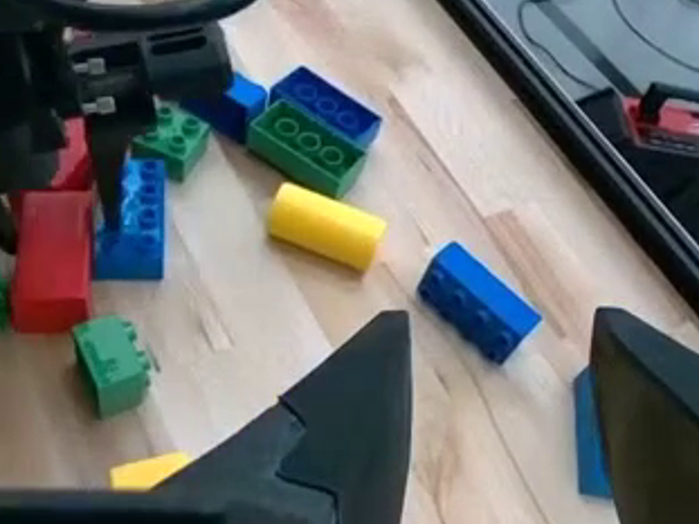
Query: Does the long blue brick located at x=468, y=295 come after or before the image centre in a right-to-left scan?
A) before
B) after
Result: A
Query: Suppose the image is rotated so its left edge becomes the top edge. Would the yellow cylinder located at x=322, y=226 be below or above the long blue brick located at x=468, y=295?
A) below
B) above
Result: B
